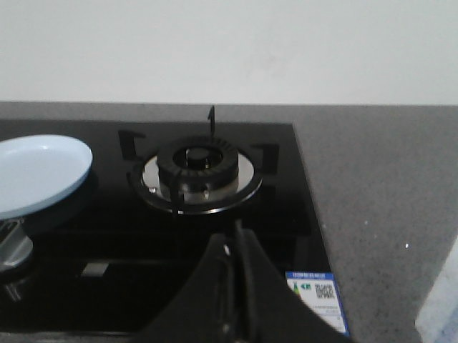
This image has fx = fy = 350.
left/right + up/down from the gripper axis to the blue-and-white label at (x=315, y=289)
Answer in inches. Shift 3.1 in right and 6.1 in down.
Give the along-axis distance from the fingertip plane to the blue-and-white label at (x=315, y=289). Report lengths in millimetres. Close to 169 mm.
